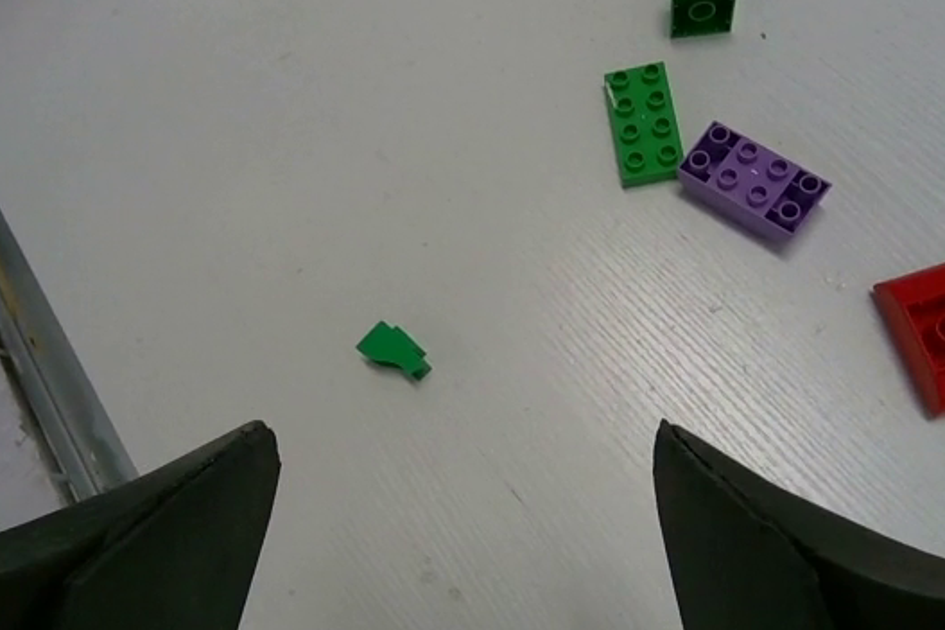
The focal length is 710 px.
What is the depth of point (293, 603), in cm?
33.8
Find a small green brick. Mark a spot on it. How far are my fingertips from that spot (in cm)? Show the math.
Where the fingertips would meet: at (463, 440), depth ≈ 14.9 cm
Small green brick: at (642, 117), depth ≈ 35.6 cm
Forward = object depth - fingertip depth = 35.6 - 14.9 = 20.7 cm
Right of the fingertips ≈ 8.2 cm
Down from the fingertips ≈ -14.1 cm
Straight-line distance = √(forward² + right² + down²) = √(20.7² + 8.2² + (-14.1)²) = 26.4 cm
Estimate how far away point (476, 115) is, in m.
0.388
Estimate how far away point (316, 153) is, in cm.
40.4
